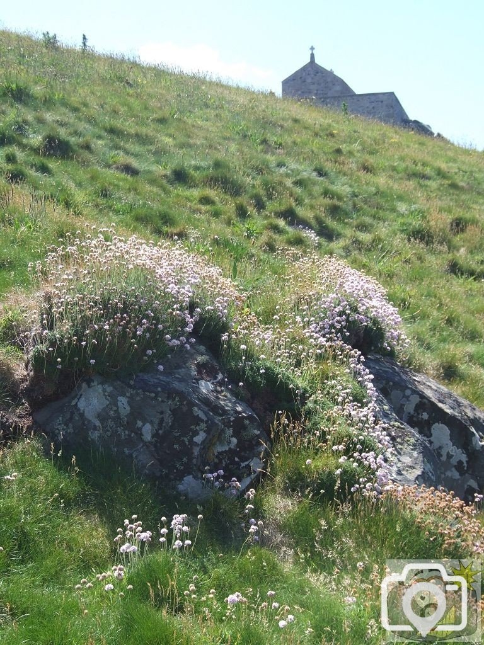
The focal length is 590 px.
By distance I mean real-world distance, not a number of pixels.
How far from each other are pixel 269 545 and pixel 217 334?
2.70 metres

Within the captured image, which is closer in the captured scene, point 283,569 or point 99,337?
point 283,569

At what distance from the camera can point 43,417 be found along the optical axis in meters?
5.80

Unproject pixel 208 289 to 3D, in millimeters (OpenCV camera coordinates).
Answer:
(-422, -422, 7559)

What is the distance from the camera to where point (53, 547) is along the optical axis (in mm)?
4633

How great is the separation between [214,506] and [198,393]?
1171 millimetres

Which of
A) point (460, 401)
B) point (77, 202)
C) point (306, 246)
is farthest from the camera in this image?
point (306, 246)

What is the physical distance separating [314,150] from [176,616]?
15708 millimetres

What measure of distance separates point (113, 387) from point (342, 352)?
131 inches

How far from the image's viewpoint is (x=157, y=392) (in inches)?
233

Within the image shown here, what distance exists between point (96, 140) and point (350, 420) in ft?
33.4

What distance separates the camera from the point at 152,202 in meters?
12.0

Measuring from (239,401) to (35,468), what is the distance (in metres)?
2.21

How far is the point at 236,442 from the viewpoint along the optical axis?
608 centimetres

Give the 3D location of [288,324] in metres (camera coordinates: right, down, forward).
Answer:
(0.65, 0.02, 8.27)

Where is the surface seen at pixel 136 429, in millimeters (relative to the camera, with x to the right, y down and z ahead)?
(-1016, 1029, 5711)

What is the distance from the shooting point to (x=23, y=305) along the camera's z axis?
6852 mm

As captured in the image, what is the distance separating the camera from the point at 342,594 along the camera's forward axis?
4.66 m

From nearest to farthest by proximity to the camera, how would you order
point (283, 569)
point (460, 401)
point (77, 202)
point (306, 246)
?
1. point (283, 569)
2. point (460, 401)
3. point (77, 202)
4. point (306, 246)

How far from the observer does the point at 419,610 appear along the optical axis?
14.4 ft

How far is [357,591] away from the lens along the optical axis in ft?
15.2

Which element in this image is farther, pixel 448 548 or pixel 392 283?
pixel 392 283

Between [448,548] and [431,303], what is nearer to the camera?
[448,548]
